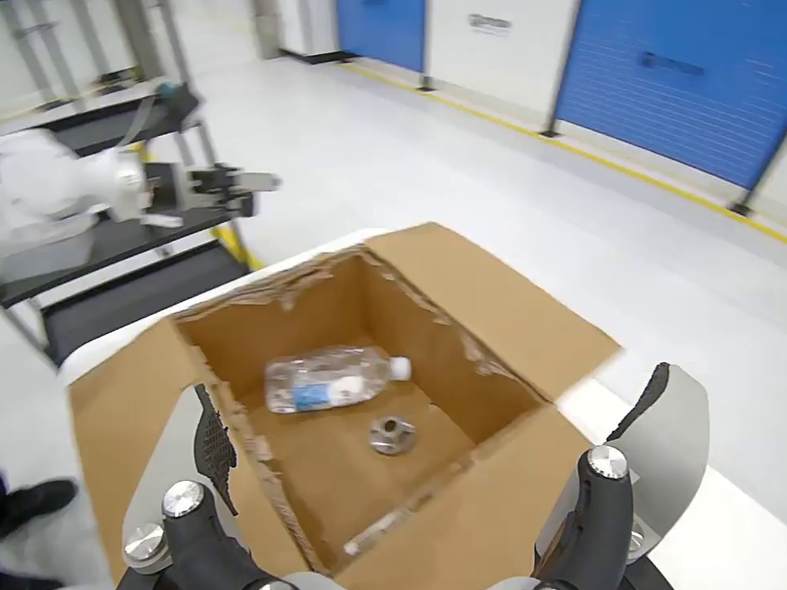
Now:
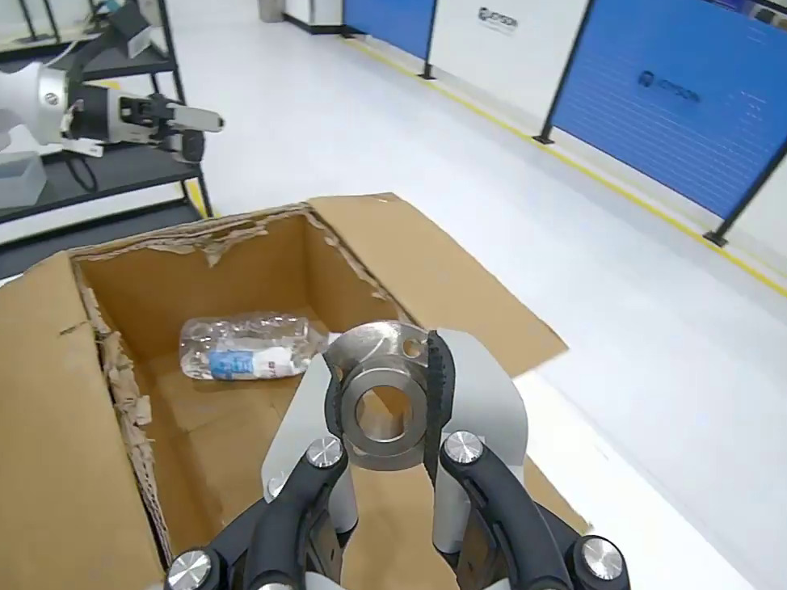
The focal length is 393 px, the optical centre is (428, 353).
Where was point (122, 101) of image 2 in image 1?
[192, 174]
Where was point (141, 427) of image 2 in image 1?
[266, 462]
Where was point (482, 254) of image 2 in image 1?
[505, 256]
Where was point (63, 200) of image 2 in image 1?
[111, 258]
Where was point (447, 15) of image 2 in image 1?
[439, 27]
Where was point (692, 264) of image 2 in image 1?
[718, 237]
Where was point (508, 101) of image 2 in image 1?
[510, 101]
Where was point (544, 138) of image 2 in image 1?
[550, 132]
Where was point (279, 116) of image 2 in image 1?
[293, 149]
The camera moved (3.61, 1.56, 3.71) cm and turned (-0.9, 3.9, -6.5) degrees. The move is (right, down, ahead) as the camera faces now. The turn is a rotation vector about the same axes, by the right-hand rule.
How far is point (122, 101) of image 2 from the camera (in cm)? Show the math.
Match in image 1: (192, 174)
Lens distortion: too large to triangulate
Depth by eye ≈ 39.9 cm
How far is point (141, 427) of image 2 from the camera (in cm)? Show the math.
Match in image 1: (266, 462)
Lens distortion: small
With the camera's turn undone = (266, 462) rotated by (0.9, -3.9, 6.5) degrees = (223, 438)
Disparity in x = 223 - 141 = 82 px
Pixels from centre = 223 - 428 = -205 px
Depth = (focal length × move right - pixels from centre × move ahead) / disparity = (393 × 3.61 - (-205) × 3.71) / 82 = (1418.73 - (-760.55)) / 82 = 2179.28 / 82 = 26.6 cm
